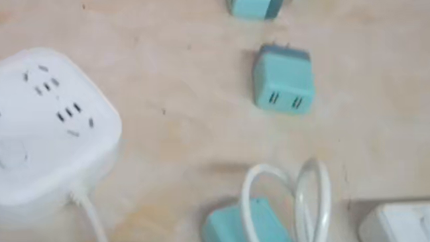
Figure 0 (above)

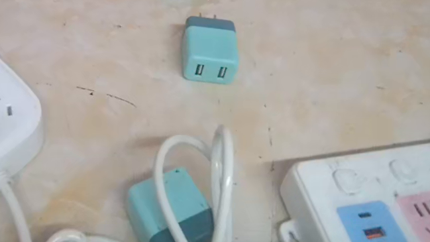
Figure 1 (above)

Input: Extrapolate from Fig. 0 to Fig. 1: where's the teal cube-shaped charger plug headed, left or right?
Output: left
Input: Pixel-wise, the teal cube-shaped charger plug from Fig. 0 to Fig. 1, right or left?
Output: left
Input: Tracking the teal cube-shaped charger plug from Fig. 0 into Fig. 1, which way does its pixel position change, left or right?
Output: left
